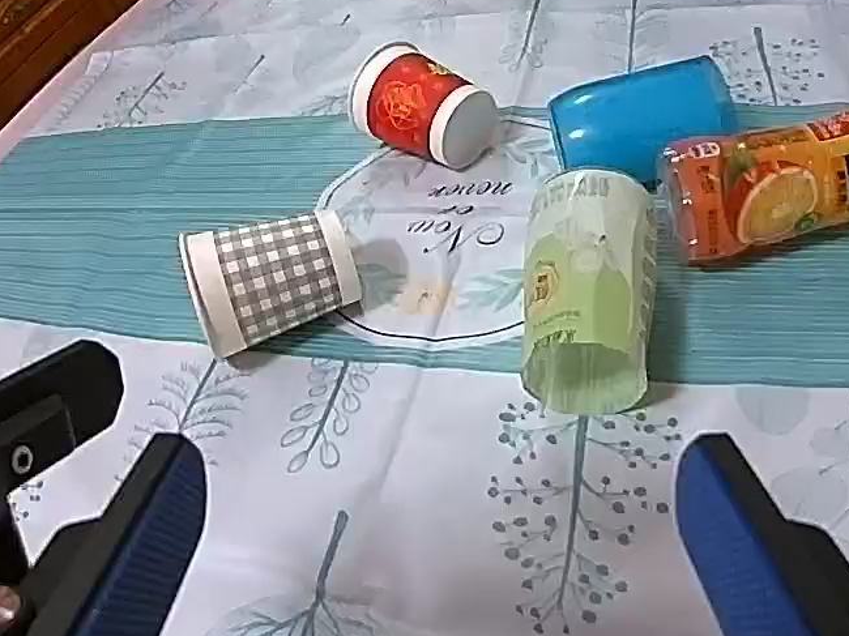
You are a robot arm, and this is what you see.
Q: After rotating the frame by 180°, which direction from the orange juice bottle near [767, 184], right or left, would you look to find the blue plastic cup near [622, 119]?
a) left
b) right
A: b
Q: If this photo were turned upside down, would the blue plastic cup near [622, 119] show up to the right or left of the orange juice bottle near [767, 184]?
a) left
b) right
A: b
Q: Is it accurate to tell a viewer of this photo that the grey checked paper cup near [259, 278] sits on the left side of the red paper cup near [412, 102]?
a) yes
b) no
A: a
Q: Bucketing x into two bins where bin 0 is the right half, which does the grey checked paper cup near [259, 278] fall in, column 1 or column 0?
a) column 1
b) column 0
A: a
Q: Should a rope on the green cup near [593, 225] be pulled leftwards to centre it in the frame?
a) yes
b) no
A: a
Q: Suppose a fan blew on the green cup near [593, 225] from the side that faces the centre of the picture. Which way would it get pushed, right or left?
a) left
b) right
A: b
